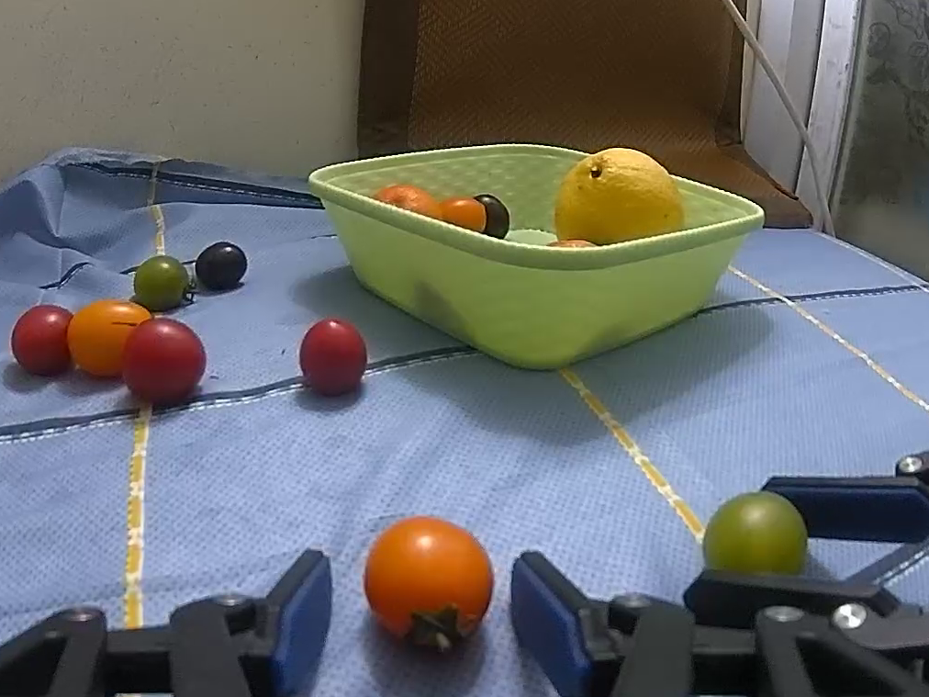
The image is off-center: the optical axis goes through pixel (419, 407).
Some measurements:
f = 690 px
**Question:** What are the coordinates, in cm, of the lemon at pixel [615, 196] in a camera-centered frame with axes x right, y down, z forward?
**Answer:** (8.3, -9.6, 28.9)

